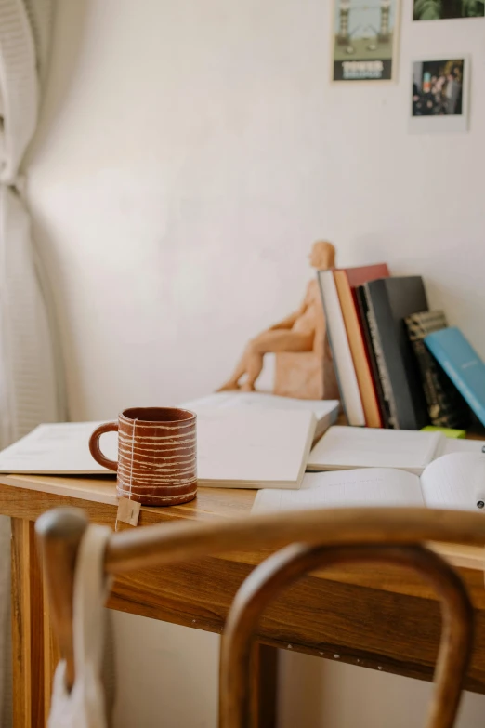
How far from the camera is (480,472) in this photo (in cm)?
83

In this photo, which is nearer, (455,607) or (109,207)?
(455,607)

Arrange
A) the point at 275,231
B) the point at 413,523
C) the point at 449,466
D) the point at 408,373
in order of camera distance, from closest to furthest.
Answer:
1. the point at 413,523
2. the point at 449,466
3. the point at 408,373
4. the point at 275,231

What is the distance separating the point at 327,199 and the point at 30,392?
71 centimetres

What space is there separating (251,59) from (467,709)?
127cm

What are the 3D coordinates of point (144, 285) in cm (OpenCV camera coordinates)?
(-21, -16, 155)

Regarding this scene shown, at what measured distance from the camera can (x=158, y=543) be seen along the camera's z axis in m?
0.39

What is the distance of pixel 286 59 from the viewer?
1.38 meters

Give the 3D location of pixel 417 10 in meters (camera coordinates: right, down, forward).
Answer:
(0.30, -0.61, 1.27)

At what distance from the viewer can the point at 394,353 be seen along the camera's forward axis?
44.5 inches

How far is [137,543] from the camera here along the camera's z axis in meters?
0.40

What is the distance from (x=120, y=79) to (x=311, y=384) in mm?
765

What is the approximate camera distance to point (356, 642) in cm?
73

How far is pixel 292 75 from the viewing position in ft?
4.51

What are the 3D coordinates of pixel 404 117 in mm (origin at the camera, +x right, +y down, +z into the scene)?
(287, -436, 1302)

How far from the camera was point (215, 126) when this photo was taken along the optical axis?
1441 mm

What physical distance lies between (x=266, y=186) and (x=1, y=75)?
0.57 m

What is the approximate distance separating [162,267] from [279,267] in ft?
0.85

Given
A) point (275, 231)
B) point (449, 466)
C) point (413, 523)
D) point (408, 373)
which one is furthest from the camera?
point (275, 231)

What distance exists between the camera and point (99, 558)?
394mm

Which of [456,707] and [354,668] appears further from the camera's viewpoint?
[354,668]

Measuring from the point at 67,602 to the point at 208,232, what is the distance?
1.14 metres

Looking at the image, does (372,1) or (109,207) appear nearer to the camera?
(372,1)
